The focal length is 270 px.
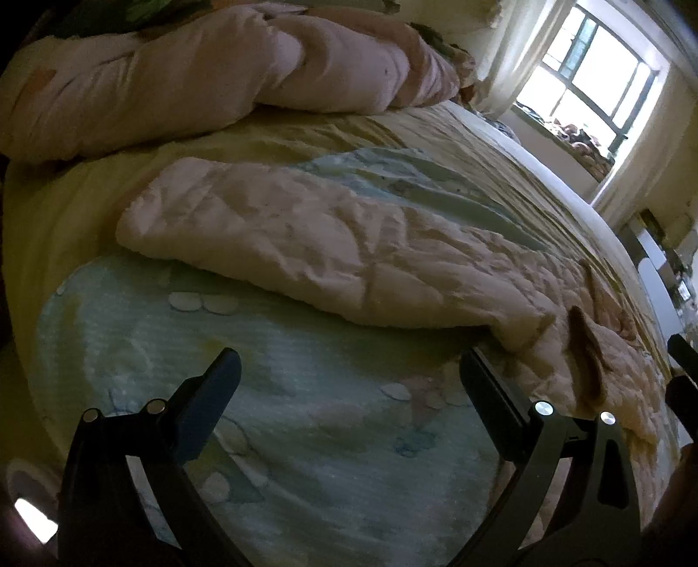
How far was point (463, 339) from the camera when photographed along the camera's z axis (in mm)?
228

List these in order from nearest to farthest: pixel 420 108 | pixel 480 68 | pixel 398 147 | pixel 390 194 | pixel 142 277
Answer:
pixel 142 277 < pixel 390 194 < pixel 398 147 < pixel 420 108 < pixel 480 68

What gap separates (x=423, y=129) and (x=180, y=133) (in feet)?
1.986

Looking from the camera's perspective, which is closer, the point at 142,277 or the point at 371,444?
the point at 371,444

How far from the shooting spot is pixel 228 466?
113 mm

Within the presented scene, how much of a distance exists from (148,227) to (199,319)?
0.321 ft

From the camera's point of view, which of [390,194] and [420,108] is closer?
[390,194]

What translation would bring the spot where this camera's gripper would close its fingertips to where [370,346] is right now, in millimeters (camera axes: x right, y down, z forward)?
(17, 17, 69)

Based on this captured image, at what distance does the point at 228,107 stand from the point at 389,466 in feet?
1.559

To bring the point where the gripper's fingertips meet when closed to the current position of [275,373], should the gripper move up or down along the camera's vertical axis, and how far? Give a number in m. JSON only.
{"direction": "down", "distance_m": 0.028}

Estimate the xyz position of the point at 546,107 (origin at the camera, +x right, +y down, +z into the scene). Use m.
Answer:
(2.214, -1.900, 1.916)

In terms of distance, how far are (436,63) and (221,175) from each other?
2.935 feet

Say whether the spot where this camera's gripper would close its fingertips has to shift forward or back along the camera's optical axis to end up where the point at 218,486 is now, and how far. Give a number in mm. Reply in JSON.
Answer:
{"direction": "back", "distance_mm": 27}

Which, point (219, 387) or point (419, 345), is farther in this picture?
point (419, 345)

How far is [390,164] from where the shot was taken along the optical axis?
428mm

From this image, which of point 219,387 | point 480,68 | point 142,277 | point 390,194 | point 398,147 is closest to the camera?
point 219,387

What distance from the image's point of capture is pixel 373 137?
0.494 meters

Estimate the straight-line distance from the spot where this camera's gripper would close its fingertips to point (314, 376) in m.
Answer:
0.055

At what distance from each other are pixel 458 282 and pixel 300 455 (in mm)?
183

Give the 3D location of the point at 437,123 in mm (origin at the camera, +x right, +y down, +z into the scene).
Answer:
(301, -523, 767)

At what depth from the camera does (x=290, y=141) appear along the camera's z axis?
15.53 inches

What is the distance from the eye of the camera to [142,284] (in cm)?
16.9

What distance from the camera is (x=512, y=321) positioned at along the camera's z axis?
0.701ft

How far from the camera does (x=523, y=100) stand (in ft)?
6.433

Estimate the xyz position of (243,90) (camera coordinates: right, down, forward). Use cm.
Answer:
(-15.9, -28.3, 31.2)

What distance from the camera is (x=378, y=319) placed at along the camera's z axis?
0.207 meters

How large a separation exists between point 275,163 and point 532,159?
1435mm
